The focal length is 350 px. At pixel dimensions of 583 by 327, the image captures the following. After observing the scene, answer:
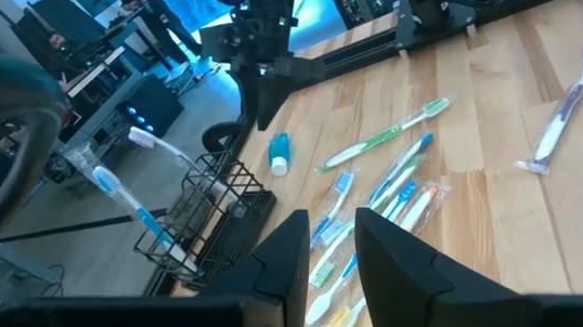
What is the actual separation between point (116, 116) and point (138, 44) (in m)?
1.009

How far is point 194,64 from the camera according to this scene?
441.8 cm

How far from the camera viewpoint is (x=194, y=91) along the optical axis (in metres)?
4.153

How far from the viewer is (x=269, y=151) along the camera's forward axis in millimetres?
578

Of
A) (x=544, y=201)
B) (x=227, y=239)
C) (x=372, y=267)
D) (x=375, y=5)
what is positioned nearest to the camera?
(x=372, y=267)

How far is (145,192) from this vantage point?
2947mm

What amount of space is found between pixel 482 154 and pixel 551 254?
0.128 metres

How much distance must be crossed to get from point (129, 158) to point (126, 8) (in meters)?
1.688

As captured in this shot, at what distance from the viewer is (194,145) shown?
3.083 metres

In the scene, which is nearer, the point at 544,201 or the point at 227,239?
the point at 544,201

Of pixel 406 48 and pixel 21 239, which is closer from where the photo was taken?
pixel 406 48

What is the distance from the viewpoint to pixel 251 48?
392 millimetres

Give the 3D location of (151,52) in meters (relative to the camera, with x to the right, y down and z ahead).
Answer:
(-1.704, -1.352, 4.276)

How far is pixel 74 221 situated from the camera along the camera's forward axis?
10.778ft

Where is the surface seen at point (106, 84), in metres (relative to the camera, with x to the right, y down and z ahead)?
(-1.843, -0.786, 3.526)

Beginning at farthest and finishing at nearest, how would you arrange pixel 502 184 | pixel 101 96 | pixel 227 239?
pixel 101 96 → pixel 227 239 → pixel 502 184

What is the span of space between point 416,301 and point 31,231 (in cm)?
457.9

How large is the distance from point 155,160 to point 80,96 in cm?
93.3

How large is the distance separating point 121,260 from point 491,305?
2.655 metres

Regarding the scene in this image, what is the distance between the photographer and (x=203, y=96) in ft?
12.598

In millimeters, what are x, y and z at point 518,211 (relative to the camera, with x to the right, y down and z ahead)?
(201, 43, 302)

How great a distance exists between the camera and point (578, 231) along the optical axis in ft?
0.873

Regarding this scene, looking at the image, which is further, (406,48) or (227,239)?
(406,48)
